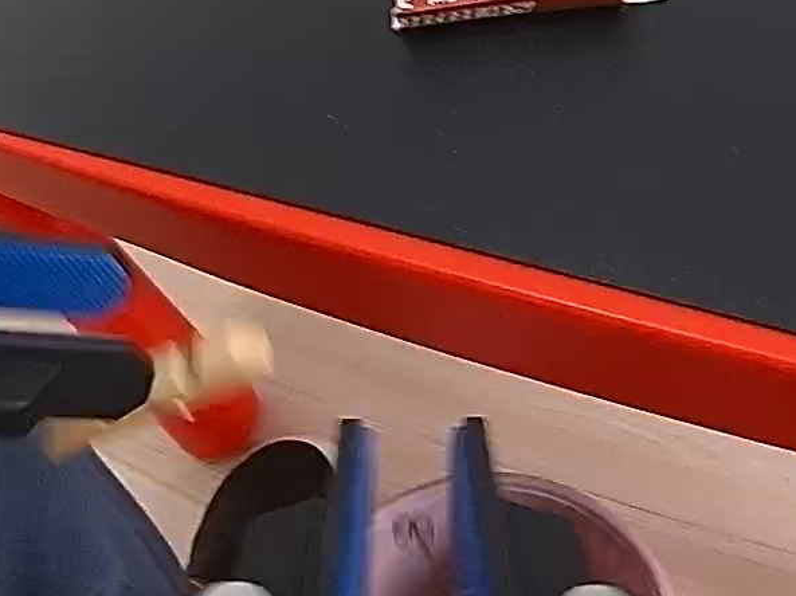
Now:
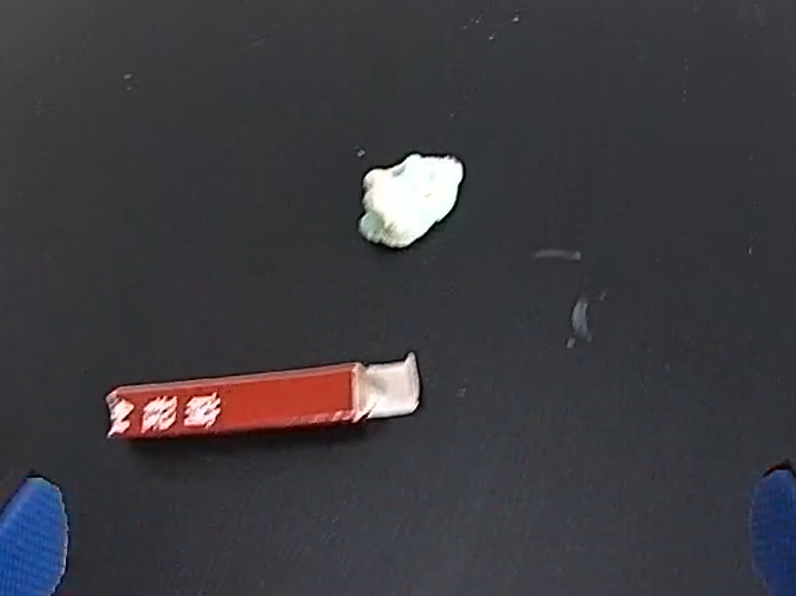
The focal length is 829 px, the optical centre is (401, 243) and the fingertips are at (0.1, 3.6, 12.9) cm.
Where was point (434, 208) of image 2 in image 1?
out of view
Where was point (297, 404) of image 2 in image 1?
out of view
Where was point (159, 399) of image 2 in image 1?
out of view
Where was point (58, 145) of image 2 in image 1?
out of view
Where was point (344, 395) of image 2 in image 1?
out of view
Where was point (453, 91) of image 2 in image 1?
out of view
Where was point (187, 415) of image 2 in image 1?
out of view
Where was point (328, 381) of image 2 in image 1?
out of view
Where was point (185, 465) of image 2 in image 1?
[462, 43]
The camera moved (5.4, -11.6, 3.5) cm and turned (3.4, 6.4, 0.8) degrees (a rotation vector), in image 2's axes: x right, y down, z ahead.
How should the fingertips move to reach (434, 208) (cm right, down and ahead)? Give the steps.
Same point in image 1: out of view, so can't triangulate
Depth by eye ≈ 27.4 cm
Right of the camera = (x - centre x) * depth / focal length = (434 - 401) * 27.4 / 829 = 1.1 cm
Down from the camera = (y - centre y) * depth / focal length = (208 - 243) * 27.4 / 829 = -1.2 cm
From the fingertips = (right, down, depth) - fingertips = (1.1, -1.2, 27.4) - (0.1, 3.6, 12.9) = (1.0, -4.8, 14.5) cm
Between the fingers? no
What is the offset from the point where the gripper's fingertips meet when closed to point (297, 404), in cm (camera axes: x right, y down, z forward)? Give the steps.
Same point in image 1: out of view, so can't triangulate
Depth by eye ≈ 23.1 cm
Right of the camera = (x - centre x) * depth / focal length = (297 - 401) * 23.1 / 829 = -2.9 cm
Down from the camera = (y - centre y) * depth / focal length = (404 - 243) * 23.1 / 829 = 4.5 cm
From the fingertips = (right, down, depth) - fingertips = (-2.9, 4.5, 23.1) - (0.1, 3.6, 12.9) = (-3.0, 0.9, 10.2) cm
Between the fingers? no
